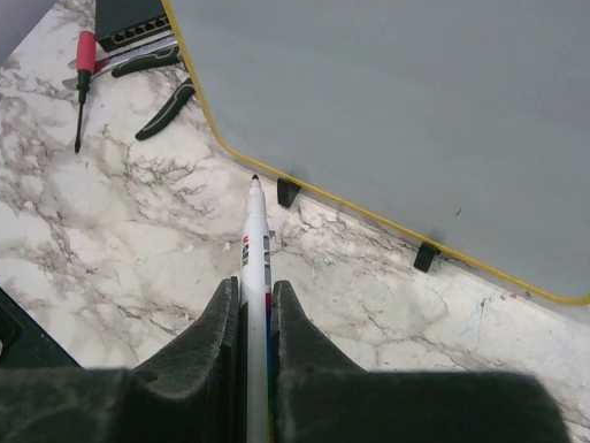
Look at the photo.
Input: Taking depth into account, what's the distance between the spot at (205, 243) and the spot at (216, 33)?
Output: The distance of the spot at (205, 243) from the spot at (216, 33) is about 7.9 in.
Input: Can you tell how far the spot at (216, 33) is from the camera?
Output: The distance from the camera to the spot at (216, 33) is 12.9 in.
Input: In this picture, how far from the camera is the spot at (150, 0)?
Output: The range from the camera to the spot at (150, 0) is 22.5 in.
